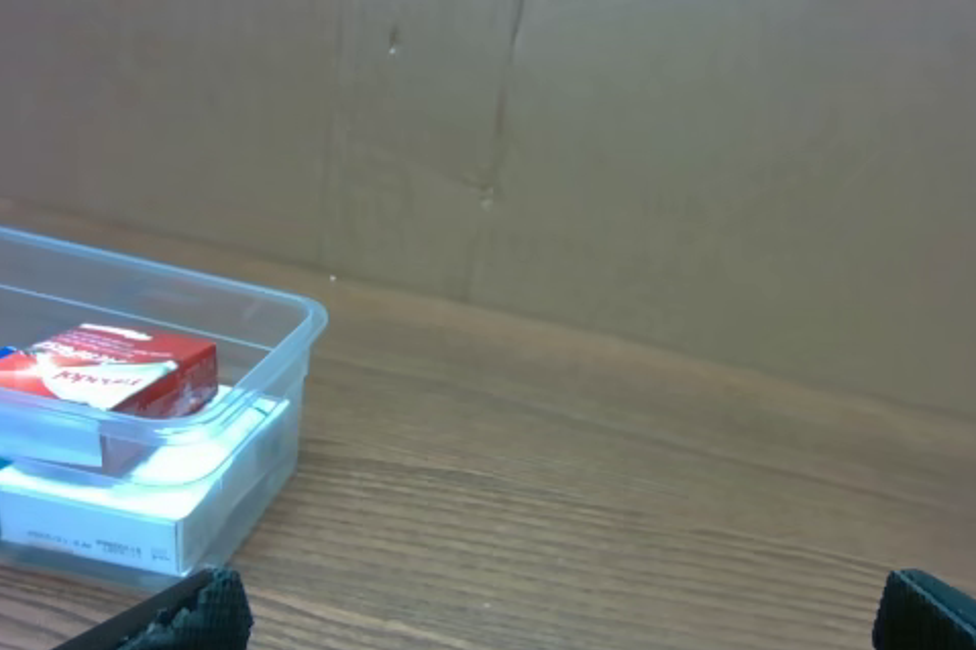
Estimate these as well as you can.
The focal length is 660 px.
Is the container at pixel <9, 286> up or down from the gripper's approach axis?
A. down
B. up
A
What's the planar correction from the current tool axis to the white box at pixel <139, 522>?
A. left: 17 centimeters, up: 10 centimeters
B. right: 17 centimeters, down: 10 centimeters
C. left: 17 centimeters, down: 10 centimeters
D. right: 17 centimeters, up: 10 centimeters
C
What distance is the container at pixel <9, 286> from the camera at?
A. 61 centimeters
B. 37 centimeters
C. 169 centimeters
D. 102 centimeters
B
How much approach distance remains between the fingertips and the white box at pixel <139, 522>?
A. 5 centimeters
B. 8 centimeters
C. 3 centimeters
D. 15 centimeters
D
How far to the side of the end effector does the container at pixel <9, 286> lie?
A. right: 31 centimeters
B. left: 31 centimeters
B
